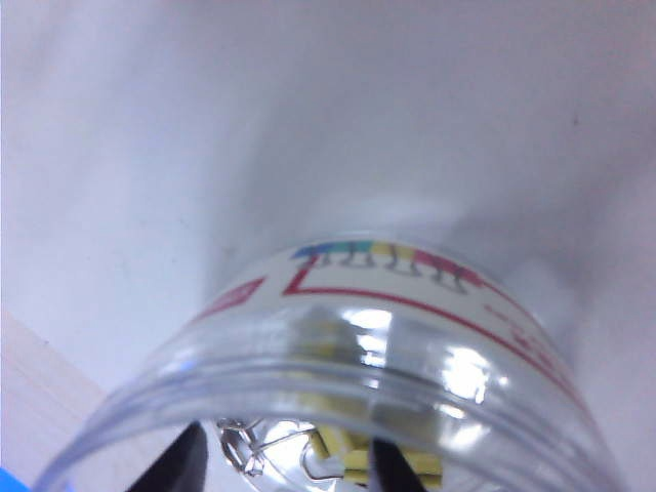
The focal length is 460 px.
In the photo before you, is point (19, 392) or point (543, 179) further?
point (19, 392)

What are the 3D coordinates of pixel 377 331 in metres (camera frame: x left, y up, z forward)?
(-0.010, -0.020, 0.109)

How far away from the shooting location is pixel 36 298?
5.49 inches

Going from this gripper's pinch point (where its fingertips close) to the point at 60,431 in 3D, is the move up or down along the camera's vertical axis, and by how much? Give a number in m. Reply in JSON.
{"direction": "down", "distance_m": 0.024}

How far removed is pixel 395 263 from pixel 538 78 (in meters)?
0.050

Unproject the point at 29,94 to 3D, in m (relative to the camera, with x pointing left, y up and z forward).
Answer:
(0.078, 0.038, 0.120)

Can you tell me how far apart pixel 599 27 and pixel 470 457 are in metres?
0.101

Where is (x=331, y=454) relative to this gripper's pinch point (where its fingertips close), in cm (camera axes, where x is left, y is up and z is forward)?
(-0.8, -2.0, 3.3)

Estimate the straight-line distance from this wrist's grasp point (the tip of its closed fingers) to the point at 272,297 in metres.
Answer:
0.031

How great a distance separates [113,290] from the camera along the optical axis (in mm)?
134

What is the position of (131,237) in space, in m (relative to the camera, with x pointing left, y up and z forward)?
(0.055, 0.002, 0.127)

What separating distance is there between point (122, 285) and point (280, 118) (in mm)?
67

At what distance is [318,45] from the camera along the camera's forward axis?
0.341ft

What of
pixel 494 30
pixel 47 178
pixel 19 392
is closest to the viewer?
pixel 494 30

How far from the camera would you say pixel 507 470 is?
4.64 inches

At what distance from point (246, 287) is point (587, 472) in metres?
0.100

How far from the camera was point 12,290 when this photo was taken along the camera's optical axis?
5.52 inches

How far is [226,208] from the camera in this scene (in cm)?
12.0

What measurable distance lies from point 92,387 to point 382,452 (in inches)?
4.09

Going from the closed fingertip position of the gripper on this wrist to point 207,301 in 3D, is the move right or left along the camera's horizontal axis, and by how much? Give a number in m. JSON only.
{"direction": "left", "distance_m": 0.026}

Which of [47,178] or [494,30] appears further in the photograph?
[47,178]

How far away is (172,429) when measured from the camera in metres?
0.138

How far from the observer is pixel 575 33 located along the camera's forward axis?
0.310ft

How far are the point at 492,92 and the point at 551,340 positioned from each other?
0.201 ft

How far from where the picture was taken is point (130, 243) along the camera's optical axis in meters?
0.128

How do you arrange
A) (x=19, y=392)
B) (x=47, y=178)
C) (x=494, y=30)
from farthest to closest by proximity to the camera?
(x=19, y=392), (x=47, y=178), (x=494, y=30)
